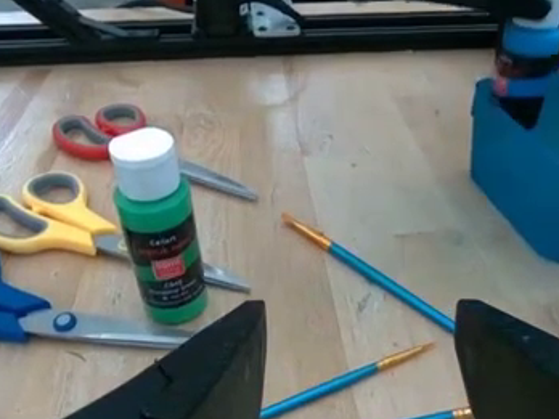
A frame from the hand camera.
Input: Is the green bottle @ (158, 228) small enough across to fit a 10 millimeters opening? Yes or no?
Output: No.
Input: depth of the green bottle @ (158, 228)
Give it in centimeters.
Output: 23 centimeters.
